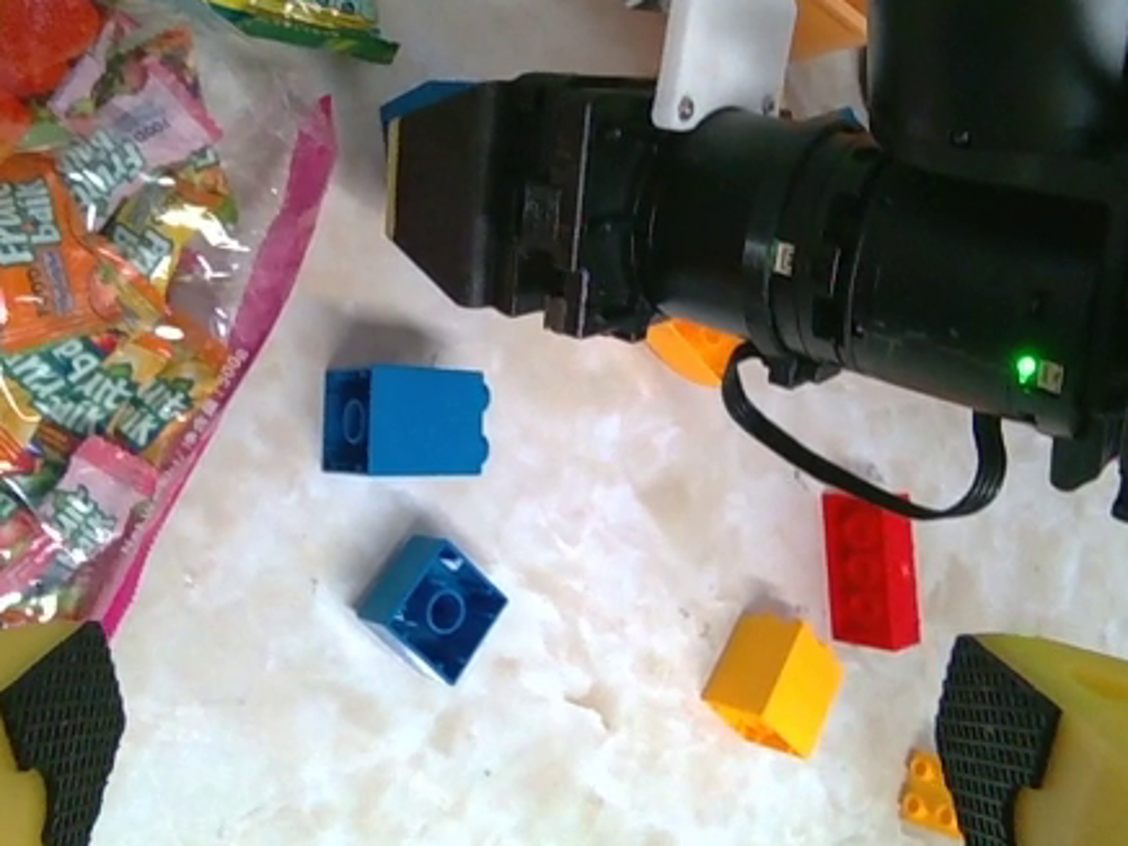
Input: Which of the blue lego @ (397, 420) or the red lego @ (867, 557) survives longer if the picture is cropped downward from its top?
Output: The red lego.
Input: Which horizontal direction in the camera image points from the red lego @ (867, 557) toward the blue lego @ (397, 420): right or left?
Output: Left.
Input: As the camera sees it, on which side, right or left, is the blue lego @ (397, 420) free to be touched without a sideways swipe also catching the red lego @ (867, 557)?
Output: Left.
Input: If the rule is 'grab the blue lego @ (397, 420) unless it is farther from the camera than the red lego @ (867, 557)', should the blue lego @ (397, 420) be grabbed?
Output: Yes.
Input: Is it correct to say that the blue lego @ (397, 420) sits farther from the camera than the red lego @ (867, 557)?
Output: No.
